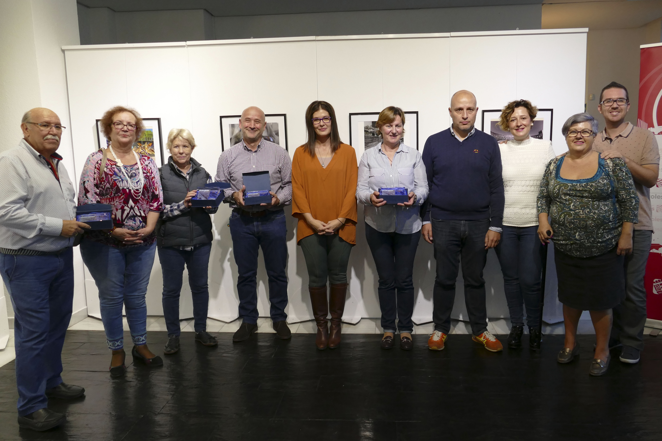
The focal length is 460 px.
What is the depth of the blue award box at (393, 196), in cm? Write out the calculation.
Opposite edges: (379, 196), (407, 195)
Physical size ~ 18.2 cm
Apparent size = sqrt((407 - 379)**2 + (196 - 195)**2) = 28 px
Depth = focal length * physical size / apparent size = 460 * 18.2 / 28 = 299.0 cm
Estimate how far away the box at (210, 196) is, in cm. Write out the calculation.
Opposite edges: (191, 205), (230, 184)
Physical size ~ 29.6 cm
Apparent size = sqrt((230 - 191)**2 + (205 - 184)**2) = 44 px
Depth = focal length * physical size / apparent size = 460 * 29.6 / 44 = 309.5 cm
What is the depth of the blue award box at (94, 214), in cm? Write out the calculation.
Opposite edges: (75, 216), (111, 216)
Physical size ~ 19.7 cm
Apparent size = 111 - 75 = 36 px
Depth = focal length * physical size / apparent size = 460 * 19.7 / 36 = 251.7 cm
